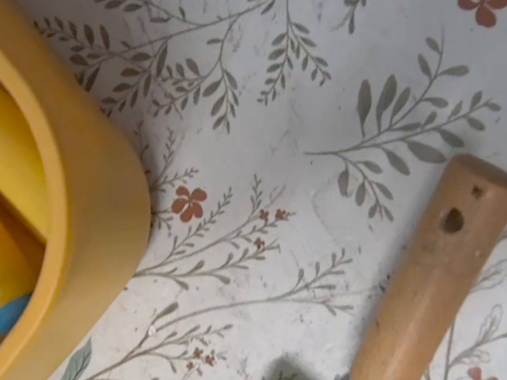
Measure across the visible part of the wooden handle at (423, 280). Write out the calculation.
True size ≈ 2.2 cm
Endpoints: (397, 267), (463, 300)
Size in pixels = √((463 − 397)² + (300 − 267)²) = 74 px
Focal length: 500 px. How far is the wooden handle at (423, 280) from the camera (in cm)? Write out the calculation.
Depth = focal length × true size ÷ size in pixels = 500 × 2.2 ÷ 74 = 14.9 cm
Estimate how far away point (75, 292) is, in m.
0.158
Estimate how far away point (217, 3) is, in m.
0.194
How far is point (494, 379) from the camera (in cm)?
18.0
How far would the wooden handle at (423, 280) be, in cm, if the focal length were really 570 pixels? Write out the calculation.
Depth = focal length × true size ÷ size in pixels = 570 × 2.2 ÷ 74 = 16.9 cm
